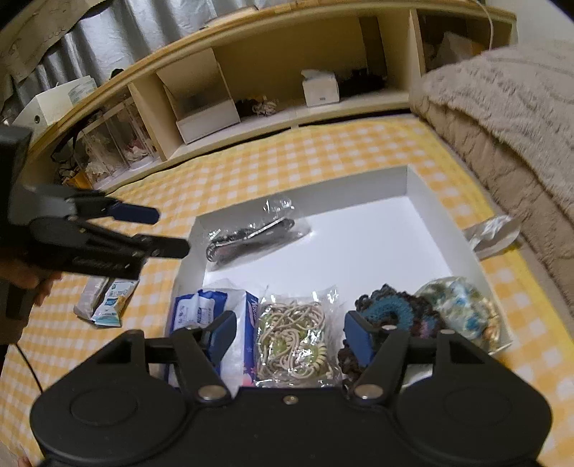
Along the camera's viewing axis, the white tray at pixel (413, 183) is 0.331m out.
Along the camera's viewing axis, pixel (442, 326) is 0.182m out.
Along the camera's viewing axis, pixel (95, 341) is 0.320m out.
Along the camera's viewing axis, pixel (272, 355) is 0.217m out.
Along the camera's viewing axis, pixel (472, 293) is 0.174m out.
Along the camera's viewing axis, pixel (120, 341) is 0.072m out.
